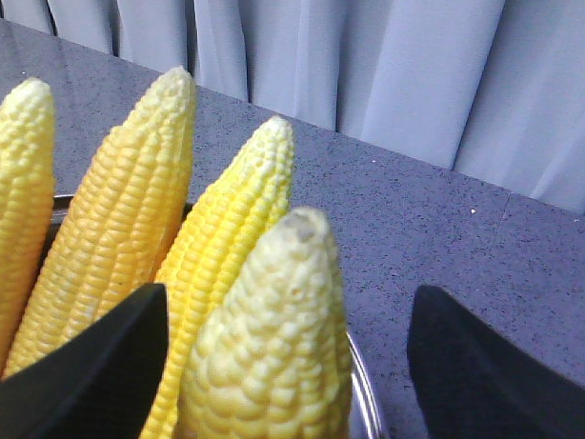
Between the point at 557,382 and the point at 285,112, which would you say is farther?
the point at 285,112

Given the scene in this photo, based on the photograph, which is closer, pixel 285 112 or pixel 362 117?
pixel 362 117

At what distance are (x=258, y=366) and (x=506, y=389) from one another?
0.142 ft

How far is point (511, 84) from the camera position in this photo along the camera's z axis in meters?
0.416

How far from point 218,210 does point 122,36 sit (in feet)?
1.826

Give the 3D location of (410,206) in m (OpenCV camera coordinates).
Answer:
(0.110, -0.012, 0.442)

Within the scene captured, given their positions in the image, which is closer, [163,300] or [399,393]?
[163,300]

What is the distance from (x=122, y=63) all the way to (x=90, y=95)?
0.090 meters

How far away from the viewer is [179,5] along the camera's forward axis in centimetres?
54.4

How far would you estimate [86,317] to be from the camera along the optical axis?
0.181m

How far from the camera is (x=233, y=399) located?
0.313ft

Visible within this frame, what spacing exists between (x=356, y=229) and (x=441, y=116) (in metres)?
0.140

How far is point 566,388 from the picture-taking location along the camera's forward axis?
0.244 ft

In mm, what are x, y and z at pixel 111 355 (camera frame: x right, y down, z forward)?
(-31, 23, 82)

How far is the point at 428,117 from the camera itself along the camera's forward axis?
45.5cm

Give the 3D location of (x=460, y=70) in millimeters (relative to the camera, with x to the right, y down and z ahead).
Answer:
(146, -130, 409)

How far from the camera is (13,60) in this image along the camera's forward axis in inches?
24.81

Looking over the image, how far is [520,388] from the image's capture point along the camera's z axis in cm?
7.5

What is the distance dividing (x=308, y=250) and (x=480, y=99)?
15.94 inches

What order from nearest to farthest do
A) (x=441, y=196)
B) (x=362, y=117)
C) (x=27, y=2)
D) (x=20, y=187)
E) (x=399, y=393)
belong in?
(x=20, y=187), (x=399, y=393), (x=441, y=196), (x=362, y=117), (x=27, y=2)

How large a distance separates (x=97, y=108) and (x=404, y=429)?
464 mm

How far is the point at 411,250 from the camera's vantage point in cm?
40.1

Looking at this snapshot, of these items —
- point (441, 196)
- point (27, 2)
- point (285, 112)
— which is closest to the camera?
point (441, 196)
